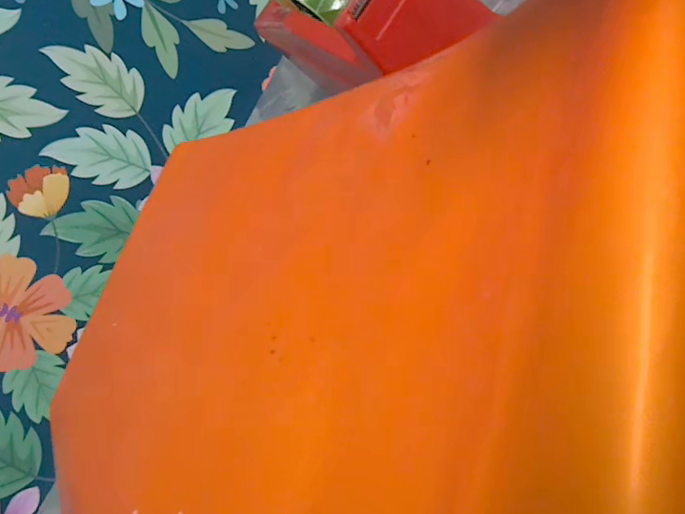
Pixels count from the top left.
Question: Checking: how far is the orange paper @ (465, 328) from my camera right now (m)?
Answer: 0.095 meters from the camera.

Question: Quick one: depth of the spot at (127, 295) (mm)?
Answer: It's about 250 millimeters away.

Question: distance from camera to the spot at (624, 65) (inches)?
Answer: Around 3.2 inches.

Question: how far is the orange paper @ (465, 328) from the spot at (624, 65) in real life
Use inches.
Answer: ~1.7 inches

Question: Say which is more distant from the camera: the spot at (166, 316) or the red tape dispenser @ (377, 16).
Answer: It's the red tape dispenser @ (377, 16).

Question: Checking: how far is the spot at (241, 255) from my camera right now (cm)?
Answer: The camera is 18.3 centimeters from the spot at (241, 255).

